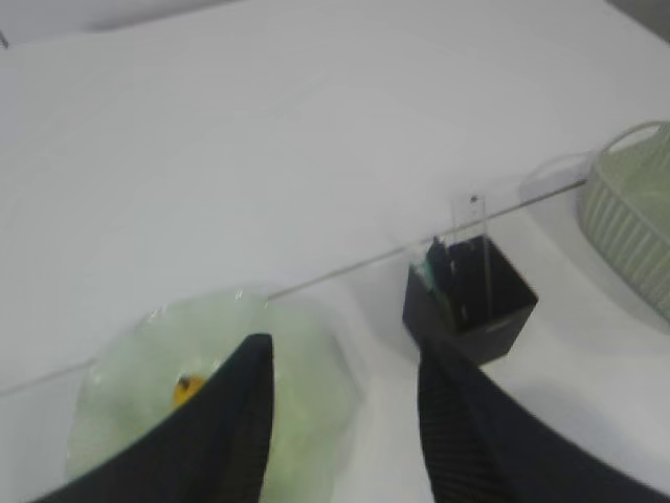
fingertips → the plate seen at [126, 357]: 37.4 centimeters
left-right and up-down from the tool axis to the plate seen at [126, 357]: 18.2 centimeters to the left and 18.3 centimeters down
